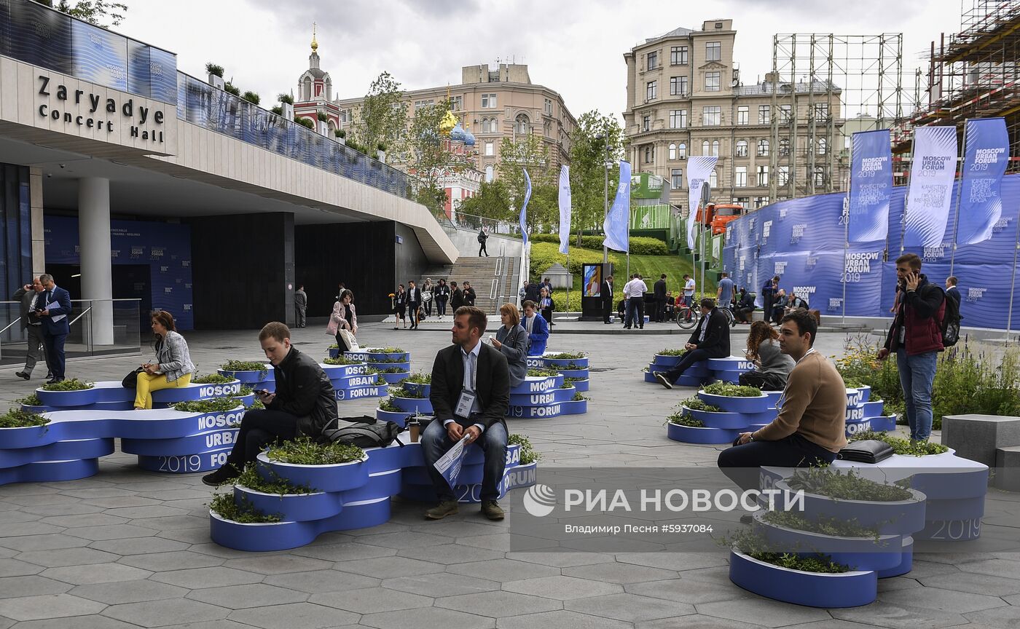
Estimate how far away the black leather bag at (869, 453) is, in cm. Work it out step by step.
Opposite edges: (839, 451), (893, 451)
Physical size ≈ 34.8 cm
Size in the image = 893 - 839 = 54 px
Focal length ≈ 800 px
Distance from the camera = focal length × physical size / size in the image = 800 × 34.8 / 54 = 515.6 cm
